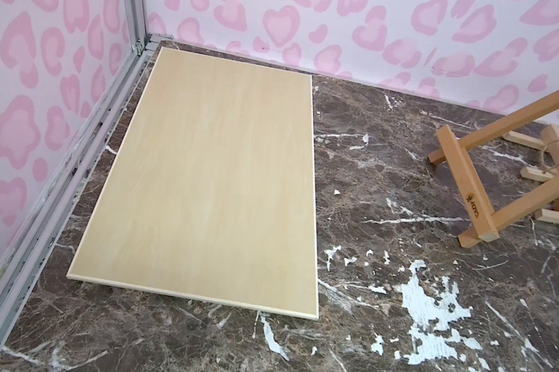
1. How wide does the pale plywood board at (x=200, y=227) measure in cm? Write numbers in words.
thirty centimetres
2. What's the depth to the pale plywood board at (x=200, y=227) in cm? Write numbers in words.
forty-two centimetres
